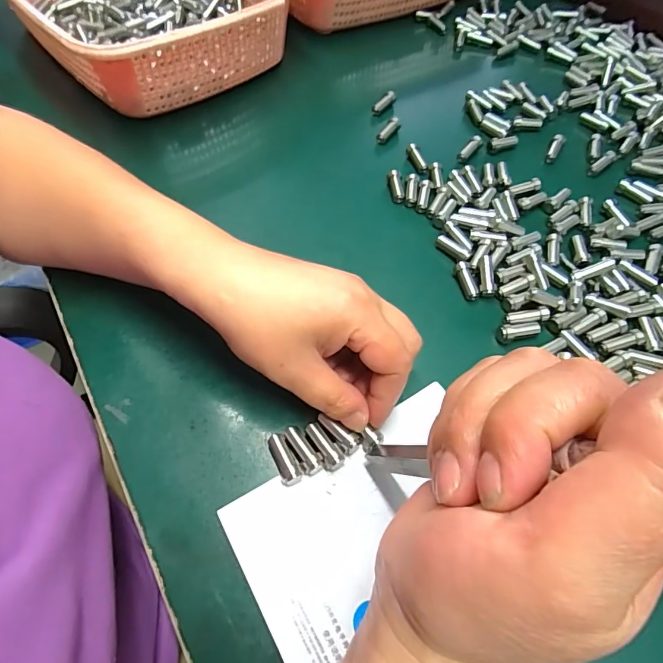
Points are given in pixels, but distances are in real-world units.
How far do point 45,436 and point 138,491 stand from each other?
52mm

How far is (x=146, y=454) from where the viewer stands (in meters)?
0.239

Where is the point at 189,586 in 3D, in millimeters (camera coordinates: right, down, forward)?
(-67, 120, 209)

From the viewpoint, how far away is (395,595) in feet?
0.405

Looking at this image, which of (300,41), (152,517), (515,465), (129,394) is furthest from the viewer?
(300,41)

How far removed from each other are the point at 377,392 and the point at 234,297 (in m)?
0.088

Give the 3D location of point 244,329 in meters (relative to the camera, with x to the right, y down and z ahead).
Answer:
(-0.041, -0.001, 0.208)

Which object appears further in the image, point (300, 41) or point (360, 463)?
point (300, 41)

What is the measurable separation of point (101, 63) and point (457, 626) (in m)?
0.405

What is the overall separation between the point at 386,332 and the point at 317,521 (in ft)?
0.333

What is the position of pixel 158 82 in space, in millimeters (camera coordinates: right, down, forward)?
(-140, -201, 359)

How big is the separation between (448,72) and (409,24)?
79 millimetres

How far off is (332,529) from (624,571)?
15.6cm

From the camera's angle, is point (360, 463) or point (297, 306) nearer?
point (297, 306)

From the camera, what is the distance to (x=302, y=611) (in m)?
0.202

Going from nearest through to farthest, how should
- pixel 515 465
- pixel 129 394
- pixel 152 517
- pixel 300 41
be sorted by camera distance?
1. pixel 515 465
2. pixel 152 517
3. pixel 129 394
4. pixel 300 41

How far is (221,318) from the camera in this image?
0.210 m

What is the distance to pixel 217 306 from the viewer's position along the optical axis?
0.208 metres

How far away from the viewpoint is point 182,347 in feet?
0.886

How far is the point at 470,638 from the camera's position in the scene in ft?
0.337

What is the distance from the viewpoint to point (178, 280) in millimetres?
212

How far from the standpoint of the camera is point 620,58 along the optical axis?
444mm
